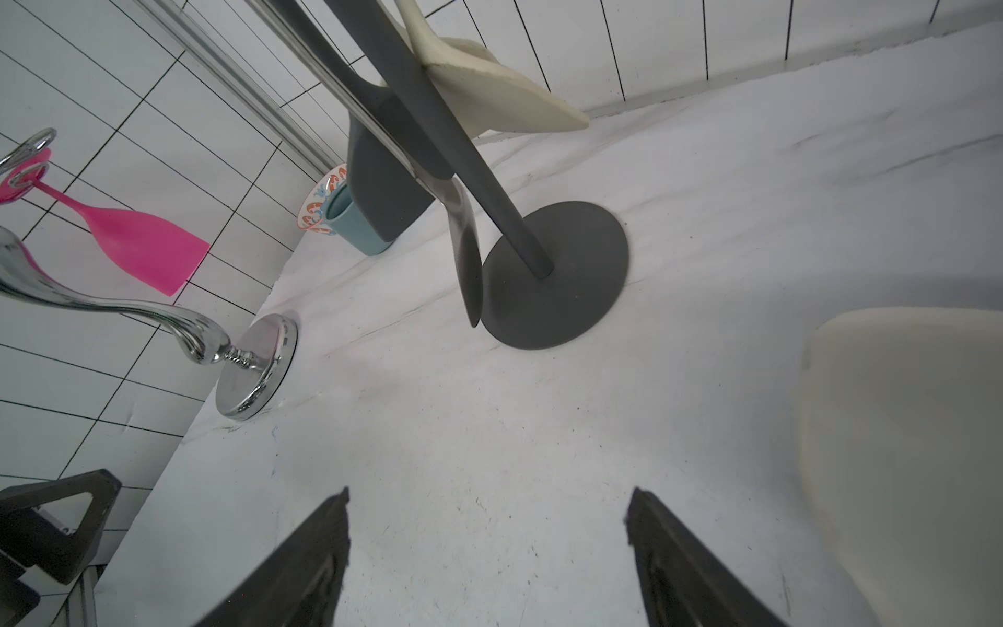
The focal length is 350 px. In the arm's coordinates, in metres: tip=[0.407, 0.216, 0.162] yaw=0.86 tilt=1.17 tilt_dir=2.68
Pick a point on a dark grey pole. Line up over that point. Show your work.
Dark grey pole: at (367, 24)
Going straight down, the gripper lands at: (615, 554)
Offset right in the image: about -0.025 m
Offset up in the image: about 0.183 m
Image right, in the arm's axes = (cos(yaw), sin(yaw)) = (cos(0.86), sin(0.86)) = (0.652, 0.758)
Image up, in the arm's axes = (-sin(yaw), cos(yaw)) = (-0.758, 0.652)
Move = offset right * image right + offset up * image up = -0.025 * (0.652, 0.758) + 0.183 * (-0.758, 0.652) = (-0.155, 0.100) m
Goal = tip + move = (0.407, 0.216) + (-0.155, 0.100) = (0.252, 0.316) m
Distance to move = sqrt((-0.155)^2 + 0.100^2) = 0.184 m
Lined up before moving (within 0.02 m)? 0.184 >= 0.02, so no
